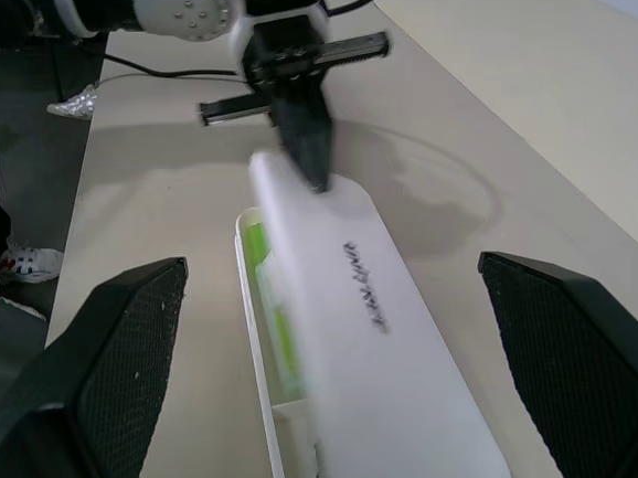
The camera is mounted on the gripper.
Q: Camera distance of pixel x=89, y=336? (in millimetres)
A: 62
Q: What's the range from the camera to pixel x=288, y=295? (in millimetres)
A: 200
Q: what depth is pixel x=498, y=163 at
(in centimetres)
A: 36.3
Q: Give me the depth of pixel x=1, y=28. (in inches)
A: 11.4
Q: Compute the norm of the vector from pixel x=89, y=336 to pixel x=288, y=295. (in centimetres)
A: 13.9
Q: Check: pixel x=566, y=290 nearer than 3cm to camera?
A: No
